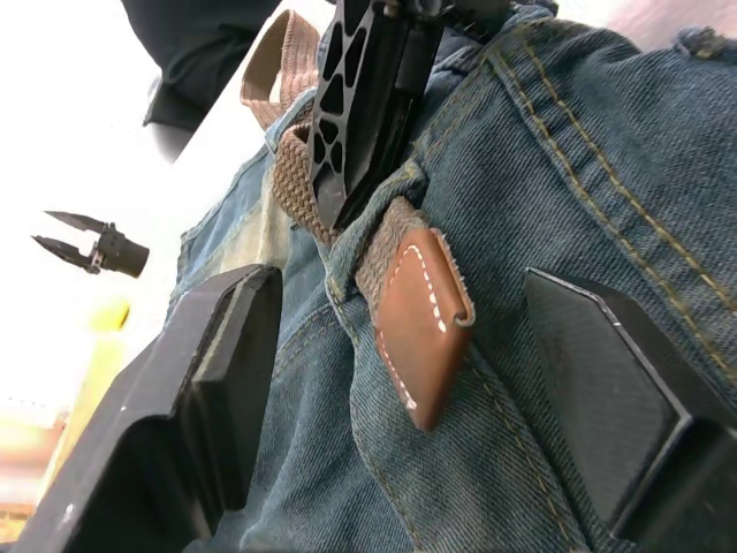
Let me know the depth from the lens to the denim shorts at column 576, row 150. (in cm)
about 10.8 cm
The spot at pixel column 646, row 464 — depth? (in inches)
about 2.5 in
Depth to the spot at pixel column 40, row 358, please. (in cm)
about 55.8 cm
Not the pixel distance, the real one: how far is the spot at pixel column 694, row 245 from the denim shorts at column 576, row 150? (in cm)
about 3.6 cm
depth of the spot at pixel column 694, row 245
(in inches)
about 3.3 in
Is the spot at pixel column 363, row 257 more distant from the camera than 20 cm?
nope
